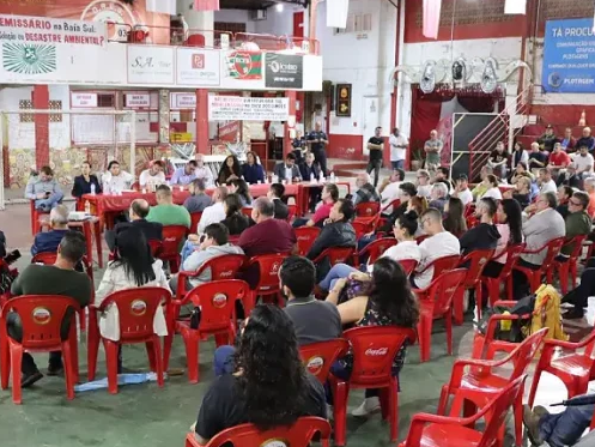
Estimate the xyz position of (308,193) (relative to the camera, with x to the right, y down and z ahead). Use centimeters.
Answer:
(18, -48, 1186)

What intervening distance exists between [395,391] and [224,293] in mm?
1395

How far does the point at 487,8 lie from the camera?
19138 mm

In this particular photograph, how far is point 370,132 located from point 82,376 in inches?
713

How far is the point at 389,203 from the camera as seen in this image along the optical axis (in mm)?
9727

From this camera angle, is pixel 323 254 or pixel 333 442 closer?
pixel 333 442

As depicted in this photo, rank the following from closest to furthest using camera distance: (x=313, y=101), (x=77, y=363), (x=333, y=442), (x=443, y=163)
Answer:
(x=333, y=442), (x=77, y=363), (x=443, y=163), (x=313, y=101)

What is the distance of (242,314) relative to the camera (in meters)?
6.16

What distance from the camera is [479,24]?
19413 millimetres

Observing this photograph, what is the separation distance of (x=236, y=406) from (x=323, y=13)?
22.8m

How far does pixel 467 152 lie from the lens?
17083 mm

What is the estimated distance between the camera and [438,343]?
239 inches

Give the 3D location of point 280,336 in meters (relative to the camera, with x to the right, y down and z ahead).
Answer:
(-0.06, 0.42, 2.75)

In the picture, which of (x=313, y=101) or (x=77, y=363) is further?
(x=313, y=101)

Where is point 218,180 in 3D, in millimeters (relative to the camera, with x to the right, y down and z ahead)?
(-1189, -651, 11186)

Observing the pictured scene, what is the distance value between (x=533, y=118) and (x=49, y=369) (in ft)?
49.9

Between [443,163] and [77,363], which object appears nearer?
[77,363]

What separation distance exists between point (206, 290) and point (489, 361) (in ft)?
6.30

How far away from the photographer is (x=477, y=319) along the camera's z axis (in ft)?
20.6

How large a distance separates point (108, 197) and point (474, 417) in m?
7.02

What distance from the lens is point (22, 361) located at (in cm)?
489

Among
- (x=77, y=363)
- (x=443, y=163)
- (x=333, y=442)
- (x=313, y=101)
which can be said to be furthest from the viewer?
(x=313, y=101)

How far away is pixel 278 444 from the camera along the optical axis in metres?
2.73
